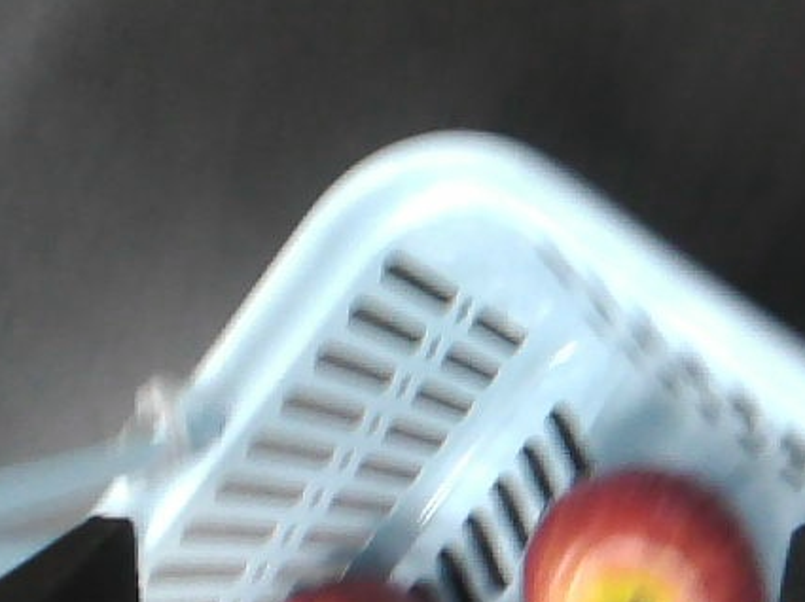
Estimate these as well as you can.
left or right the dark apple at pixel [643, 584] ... right
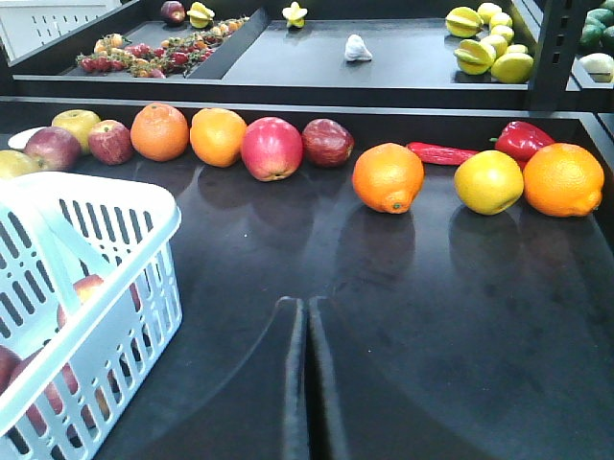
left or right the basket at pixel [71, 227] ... left
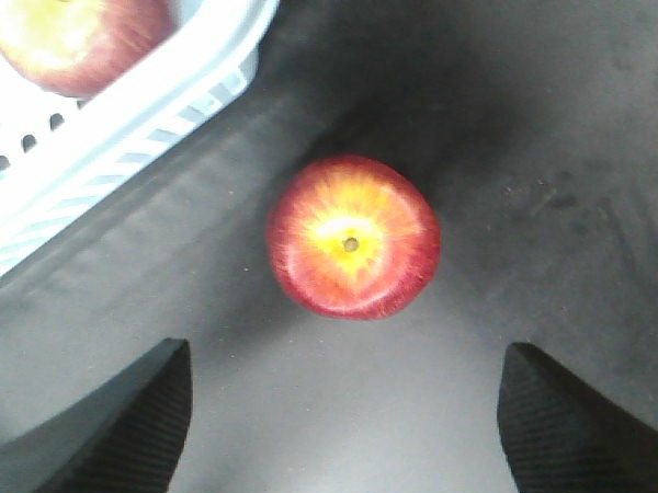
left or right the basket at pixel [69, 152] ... left
